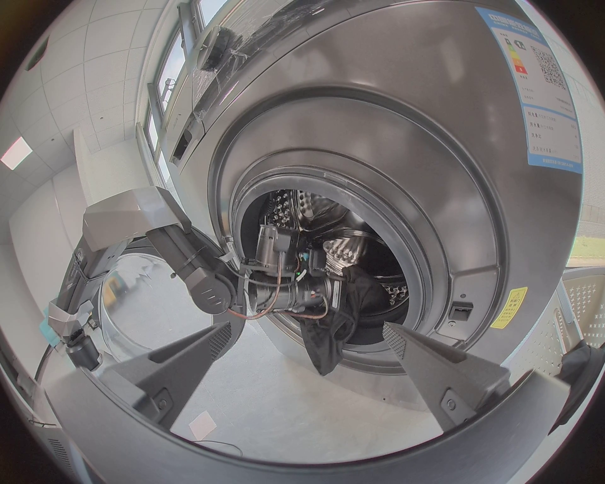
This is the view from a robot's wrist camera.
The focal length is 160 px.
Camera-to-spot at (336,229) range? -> It's about 51.1 cm away.
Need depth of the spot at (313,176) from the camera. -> Approximately 14.0 cm.
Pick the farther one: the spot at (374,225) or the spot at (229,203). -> The spot at (229,203), it's more distant.
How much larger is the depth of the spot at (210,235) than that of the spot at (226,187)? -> Close to 11.7 cm.
